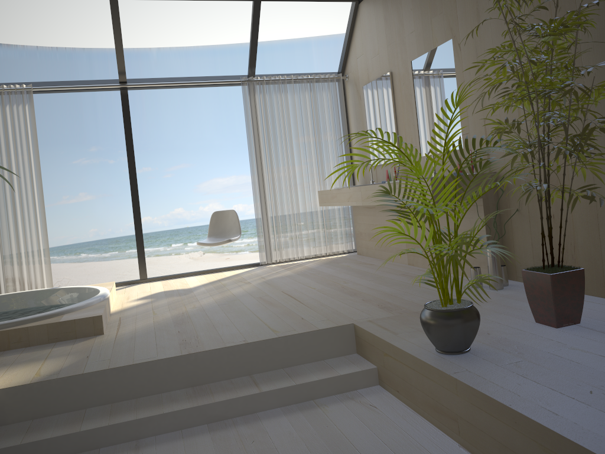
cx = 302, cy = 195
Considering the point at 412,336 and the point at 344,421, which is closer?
the point at 344,421

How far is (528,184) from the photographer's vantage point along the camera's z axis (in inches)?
97.7

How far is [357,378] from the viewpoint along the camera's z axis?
2.67 m

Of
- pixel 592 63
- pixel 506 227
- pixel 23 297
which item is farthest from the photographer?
pixel 23 297

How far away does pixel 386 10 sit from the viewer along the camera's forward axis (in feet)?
16.6

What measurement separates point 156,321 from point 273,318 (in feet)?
2.81

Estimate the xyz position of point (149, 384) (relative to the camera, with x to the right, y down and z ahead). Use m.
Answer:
(-0.77, 0.95, 2.64)

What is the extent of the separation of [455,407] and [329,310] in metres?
1.40

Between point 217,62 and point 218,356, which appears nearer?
point 218,356

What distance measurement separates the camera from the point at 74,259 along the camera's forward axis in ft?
47.7

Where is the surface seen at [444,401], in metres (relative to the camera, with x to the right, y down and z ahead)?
(0.57, 0.83, 2.10)

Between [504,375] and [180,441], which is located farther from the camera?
[180,441]

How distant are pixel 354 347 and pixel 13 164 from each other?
12.9ft

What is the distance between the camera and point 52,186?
1435cm

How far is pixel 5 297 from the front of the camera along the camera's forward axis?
4.54 metres

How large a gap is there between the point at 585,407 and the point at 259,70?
15255 millimetres

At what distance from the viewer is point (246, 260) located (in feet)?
52.4

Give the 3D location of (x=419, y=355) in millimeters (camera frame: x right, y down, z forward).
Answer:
(516, 704, 2303)

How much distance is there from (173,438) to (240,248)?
13.7 metres

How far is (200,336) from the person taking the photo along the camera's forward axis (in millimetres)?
3028

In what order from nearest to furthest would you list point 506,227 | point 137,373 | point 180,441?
1. point 180,441
2. point 137,373
3. point 506,227

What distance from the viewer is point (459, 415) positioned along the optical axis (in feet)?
6.55

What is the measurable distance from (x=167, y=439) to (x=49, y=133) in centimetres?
1390
